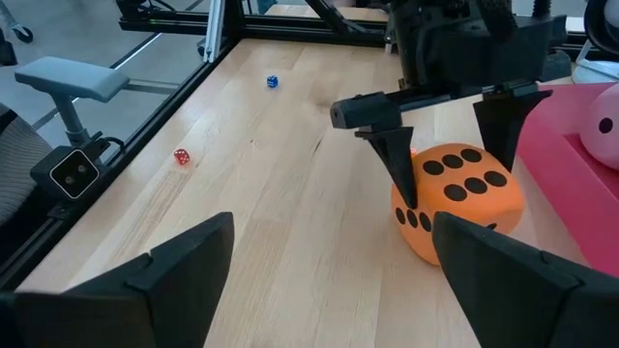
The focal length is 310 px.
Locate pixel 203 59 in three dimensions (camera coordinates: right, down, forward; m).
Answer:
(-0.193, -0.210, 0.577)

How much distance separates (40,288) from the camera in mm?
288

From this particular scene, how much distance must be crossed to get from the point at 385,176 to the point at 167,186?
25.5 centimetres

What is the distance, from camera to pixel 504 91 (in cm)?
24.1

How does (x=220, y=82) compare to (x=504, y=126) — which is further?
(x=220, y=82)

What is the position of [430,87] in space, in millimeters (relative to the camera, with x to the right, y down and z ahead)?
(91, -64, 232)

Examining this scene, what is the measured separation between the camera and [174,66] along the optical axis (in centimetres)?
220.0

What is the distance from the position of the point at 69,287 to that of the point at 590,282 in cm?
36.7

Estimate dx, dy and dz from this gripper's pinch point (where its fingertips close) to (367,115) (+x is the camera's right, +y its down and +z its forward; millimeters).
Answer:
(30, -58, 108)

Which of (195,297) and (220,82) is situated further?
(220,82)

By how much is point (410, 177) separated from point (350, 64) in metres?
0.352

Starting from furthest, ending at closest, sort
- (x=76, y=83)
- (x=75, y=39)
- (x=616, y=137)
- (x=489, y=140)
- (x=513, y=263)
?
1. (x=75, y=39)
2. (x=76, y=83)
3. (x=616, y=137)
4. (x=489, y=140)
5. (x=513, y=263)

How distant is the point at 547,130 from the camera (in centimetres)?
31.7

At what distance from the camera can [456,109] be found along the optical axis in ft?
1.451

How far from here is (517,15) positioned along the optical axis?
0.181m

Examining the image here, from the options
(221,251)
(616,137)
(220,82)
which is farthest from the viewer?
(220,82)

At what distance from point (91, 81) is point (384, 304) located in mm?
755

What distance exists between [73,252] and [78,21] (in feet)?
12.129

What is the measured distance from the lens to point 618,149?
33.3 cm

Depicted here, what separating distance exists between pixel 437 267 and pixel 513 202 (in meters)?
0.089

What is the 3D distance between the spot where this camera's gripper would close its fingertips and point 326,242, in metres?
0.204

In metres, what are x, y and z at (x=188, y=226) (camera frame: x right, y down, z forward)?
(-0.125, 0.056, 0.328)

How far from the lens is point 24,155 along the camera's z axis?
0.427 m

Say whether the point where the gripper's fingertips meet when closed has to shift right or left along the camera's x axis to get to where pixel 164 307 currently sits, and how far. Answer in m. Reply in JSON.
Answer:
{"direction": "left", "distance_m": 0.040}

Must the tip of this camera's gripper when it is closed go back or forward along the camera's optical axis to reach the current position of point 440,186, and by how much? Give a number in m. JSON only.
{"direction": "forward", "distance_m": 0.135}

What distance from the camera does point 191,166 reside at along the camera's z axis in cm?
38.9

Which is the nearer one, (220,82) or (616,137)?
(616,137)
